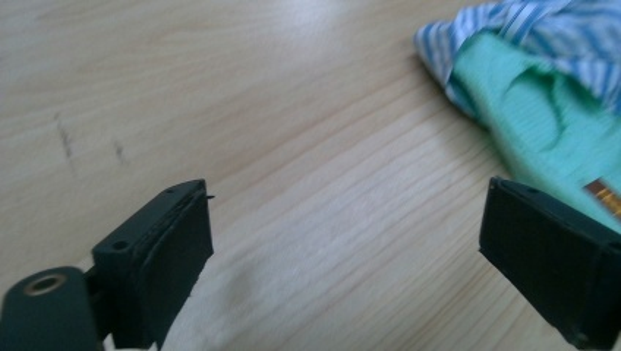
range the garment at <541, 116> to the point at <322, 244> (cm): 13
closer: the point at <114, 46> or the point at <54, 214>: point at <54, 214>
the point at <114, 46> → the point at <54, 214> length (cm): 10
the point at <322, 244> vs the point at <443, 47> nearer: point at <322, 244>
